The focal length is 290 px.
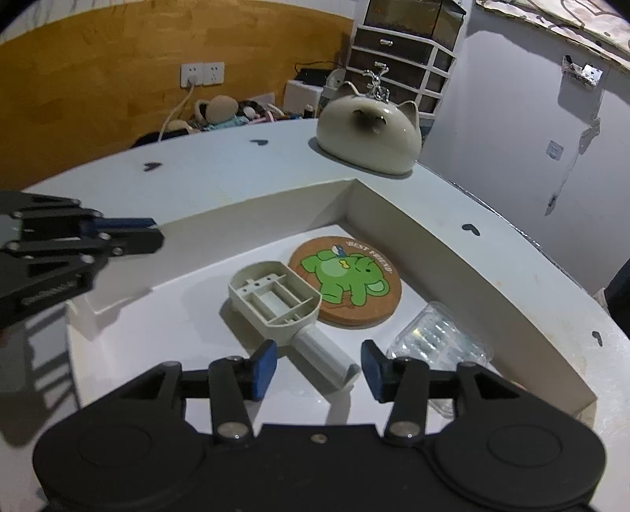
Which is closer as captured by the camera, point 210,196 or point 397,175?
point 210,196

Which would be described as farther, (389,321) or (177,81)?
(177,81)

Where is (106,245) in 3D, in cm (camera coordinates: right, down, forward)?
(-12.9, -1.7, 14.2)

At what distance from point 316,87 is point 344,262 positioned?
1.04 meters

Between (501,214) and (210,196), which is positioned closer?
(210,196)

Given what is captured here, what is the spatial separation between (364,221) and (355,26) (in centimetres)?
133.2

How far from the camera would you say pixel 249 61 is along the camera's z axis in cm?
89.9

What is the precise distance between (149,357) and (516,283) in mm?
393

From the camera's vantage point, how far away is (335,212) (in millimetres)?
303

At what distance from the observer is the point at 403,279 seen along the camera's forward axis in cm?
26.6

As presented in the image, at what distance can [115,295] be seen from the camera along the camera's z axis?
0.19 m

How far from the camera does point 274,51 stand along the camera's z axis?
36.58 inches

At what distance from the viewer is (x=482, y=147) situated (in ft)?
2.96

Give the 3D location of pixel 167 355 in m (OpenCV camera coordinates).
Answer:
(-0.105, 0.056, 0.174)

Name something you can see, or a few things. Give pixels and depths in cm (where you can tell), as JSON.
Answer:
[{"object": "green elephant", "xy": [350, 282], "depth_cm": 24.1}, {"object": "white tray", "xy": [449, 256], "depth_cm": 23.6}, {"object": "round handle", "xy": [287, 315], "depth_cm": 19.2}, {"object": "clear plastic blister case", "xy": [437, 342]}]

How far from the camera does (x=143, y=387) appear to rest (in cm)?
7.2

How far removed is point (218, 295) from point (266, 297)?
0.144ft

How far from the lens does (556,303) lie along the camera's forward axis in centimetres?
30.1
